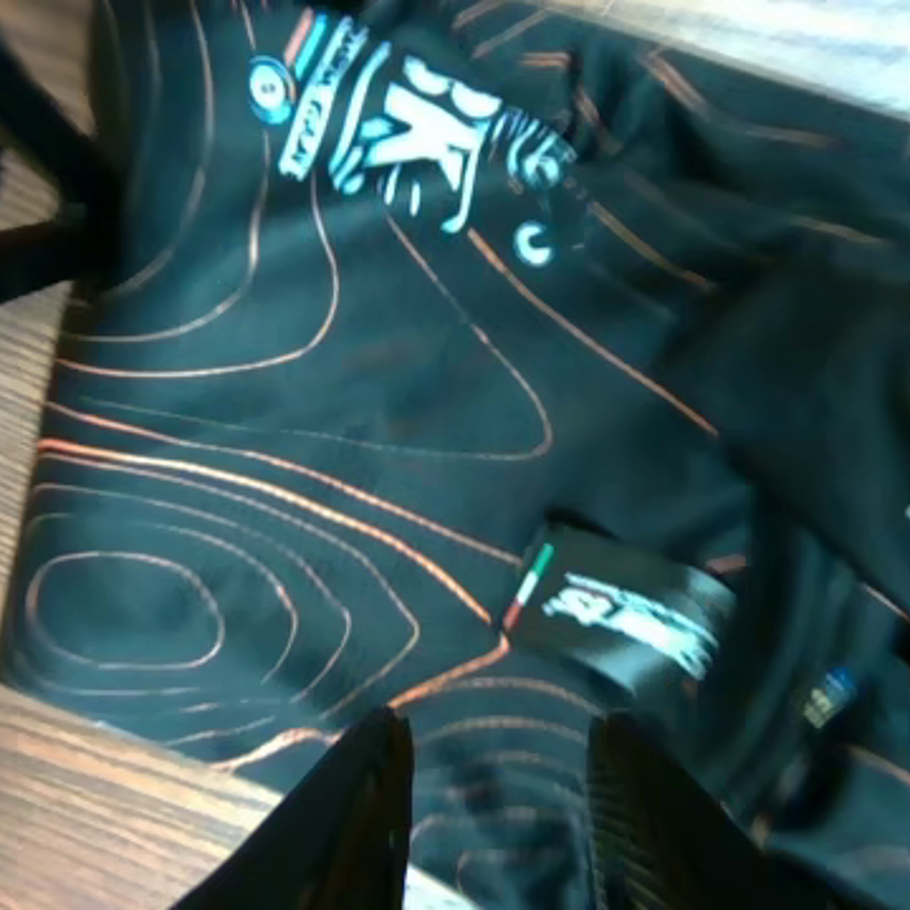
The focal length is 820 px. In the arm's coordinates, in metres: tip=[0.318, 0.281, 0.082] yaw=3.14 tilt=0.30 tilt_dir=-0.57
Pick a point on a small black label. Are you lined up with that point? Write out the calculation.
Small black label: pixel (623, 610)
Going straight down, the gripper lands at: (601, 507)
Error right in the image ≈ 0.006 m
Error up in the image ≈ -0.021 m
Image right, in the arm's axes = (cos(yaw), sin(yaw)) = (cos(3.14), sin(3.14)) = (-1.000, 0.002)
Image up, in the arm's axes = (-sin(yaw), cos(yaw)) = (-0.002, -1.000)
Move = error right × image right + error up × image up = 0.006 × (-1.000, 0.002) + (-0.021) × (-0.002, -1.000) = (-0.006, 0.021) m
Target = tip + move = (0.318, 0.281) + (-0.006, 0.021) = (0.312, 0.302) m
Length of the move = √((-0.006)² + 0.021²) = 0.022 m
Lined up (within 0.02 m)? 0.022 ≥ 0.02, so no
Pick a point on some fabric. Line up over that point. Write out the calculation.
Fabric: pixel (557, 276)
Going straight down, the gripper lands at: (601, 507)
Error right in the image ≈ -0.011 m
Error up in the image ≈ 0.049 m
Image right, in the arm's axes = (cos(yaw), sin(yaw)) = (cos(3.14), sin(3.14)) = (-1.000, 0.002)
Image up, in the arm's axes = (-sin(yaw), cos(yaw)) = (-0.002, -1.000)
Move = error right × image right + error up × image up = -0.011 × (-1.000, 0.002) + 0.049 × (-0.002, -1.000) = (0.011, -0.049) m
Target = tip + move = (0.318, 0.281) + (0.011, -0.049) = (0.329, 0.232) m
Length of the move = √(0.011² + (-0.049)²) = 0.050 m
Lined up before the move (within 0.02 m)? 0.050 ≥ 0.02, so no
